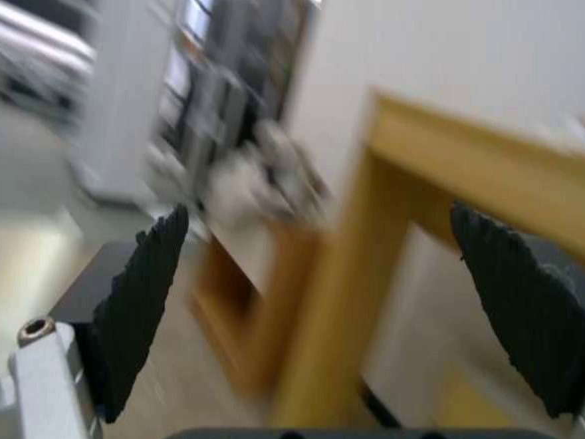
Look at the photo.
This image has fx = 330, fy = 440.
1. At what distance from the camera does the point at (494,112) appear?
1.03 meters
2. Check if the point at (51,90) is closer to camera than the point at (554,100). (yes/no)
no
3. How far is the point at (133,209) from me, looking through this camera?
1.79 meters
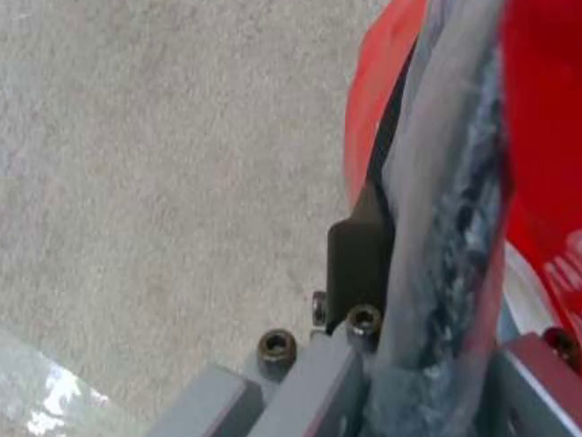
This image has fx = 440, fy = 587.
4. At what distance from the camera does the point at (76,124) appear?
0.40 meters
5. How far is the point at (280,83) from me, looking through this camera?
0.43 meters
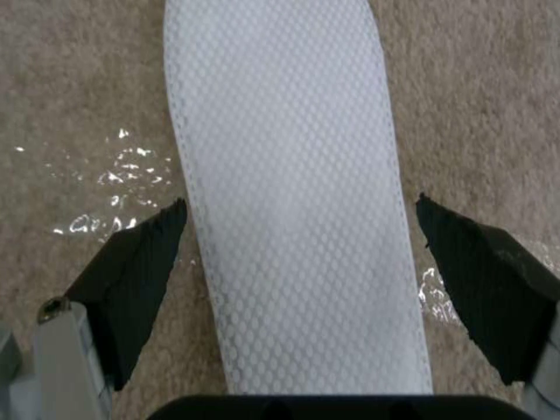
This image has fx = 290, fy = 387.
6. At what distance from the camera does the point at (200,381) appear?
0.12 meters
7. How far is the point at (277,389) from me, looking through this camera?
0.12 meters
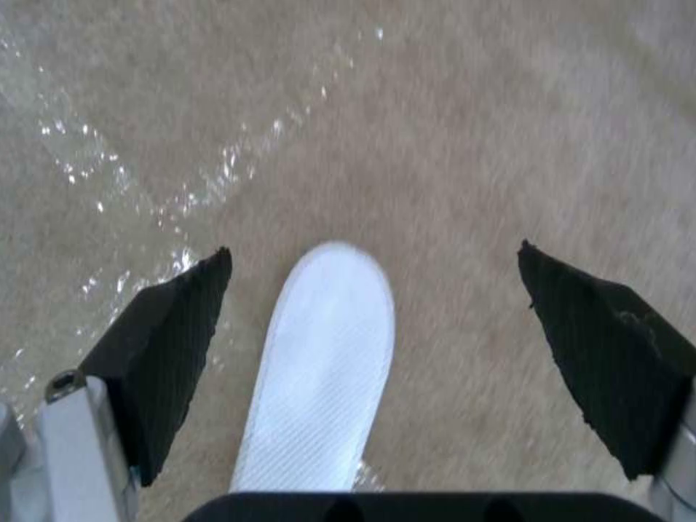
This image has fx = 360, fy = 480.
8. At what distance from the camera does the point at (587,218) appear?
0.43 meters
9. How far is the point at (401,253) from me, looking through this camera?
0.37 meters
